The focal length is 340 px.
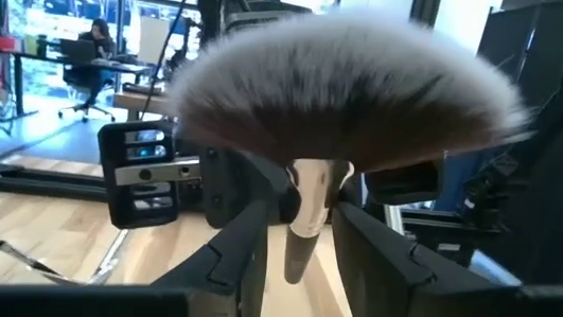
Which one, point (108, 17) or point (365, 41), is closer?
point (365, 41)

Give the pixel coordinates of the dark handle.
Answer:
(298,256)

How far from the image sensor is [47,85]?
3866 mm

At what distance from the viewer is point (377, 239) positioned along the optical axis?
0.079m

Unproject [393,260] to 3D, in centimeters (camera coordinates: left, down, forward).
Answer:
(-2.2, 2.0, 6.8)

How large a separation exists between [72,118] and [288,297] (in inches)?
171.76

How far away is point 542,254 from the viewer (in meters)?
1.878

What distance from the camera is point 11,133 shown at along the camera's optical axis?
11.002ft

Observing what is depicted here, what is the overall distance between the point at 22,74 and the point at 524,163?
4.727m

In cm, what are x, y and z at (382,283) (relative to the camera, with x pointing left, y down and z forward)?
(-2.1, 2.6, 7.2)

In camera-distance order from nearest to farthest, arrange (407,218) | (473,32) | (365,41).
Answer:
(365,41) → (407,218) → (473,32)

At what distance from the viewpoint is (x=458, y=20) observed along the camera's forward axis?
3.689 m

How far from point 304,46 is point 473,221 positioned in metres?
0.785

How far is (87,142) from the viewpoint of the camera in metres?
3.399

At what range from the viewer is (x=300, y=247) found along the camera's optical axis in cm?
12.5

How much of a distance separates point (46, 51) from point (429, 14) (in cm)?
427.4

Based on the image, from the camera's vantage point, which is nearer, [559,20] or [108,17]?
[559,20]

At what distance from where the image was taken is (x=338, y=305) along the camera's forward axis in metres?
0.444

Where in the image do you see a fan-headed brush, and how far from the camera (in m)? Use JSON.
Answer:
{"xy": [342, 81], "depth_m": 0.078}
